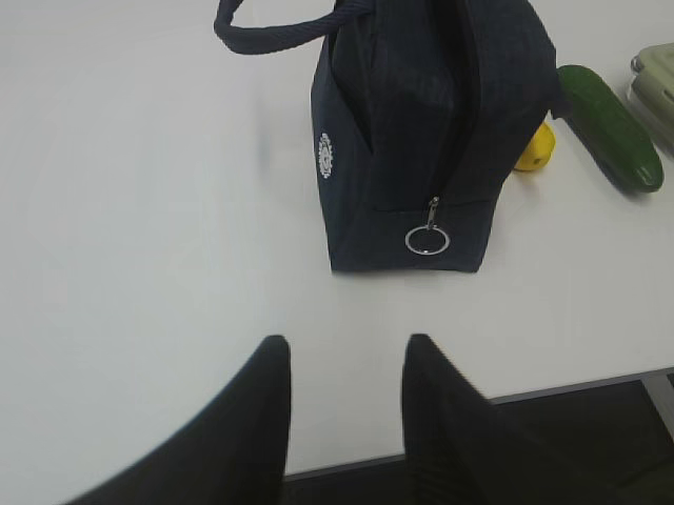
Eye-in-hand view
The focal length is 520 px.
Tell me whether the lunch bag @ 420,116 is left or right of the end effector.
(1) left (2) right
2
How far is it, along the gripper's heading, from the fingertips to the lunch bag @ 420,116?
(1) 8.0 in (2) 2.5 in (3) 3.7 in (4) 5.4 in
1
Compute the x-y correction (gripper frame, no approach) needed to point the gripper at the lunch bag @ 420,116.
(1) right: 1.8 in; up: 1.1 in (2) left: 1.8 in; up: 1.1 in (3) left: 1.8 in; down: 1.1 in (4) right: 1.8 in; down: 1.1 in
1
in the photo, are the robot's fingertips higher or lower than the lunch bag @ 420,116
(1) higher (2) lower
2
